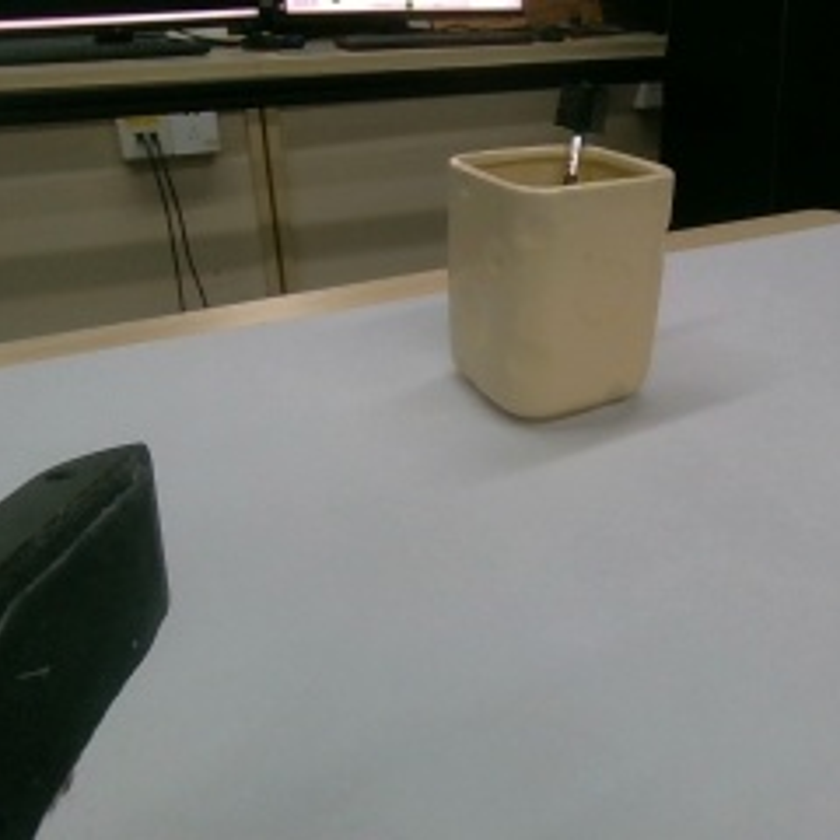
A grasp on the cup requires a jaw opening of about 9.6 cm.
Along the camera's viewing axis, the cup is 30.7 cm out.
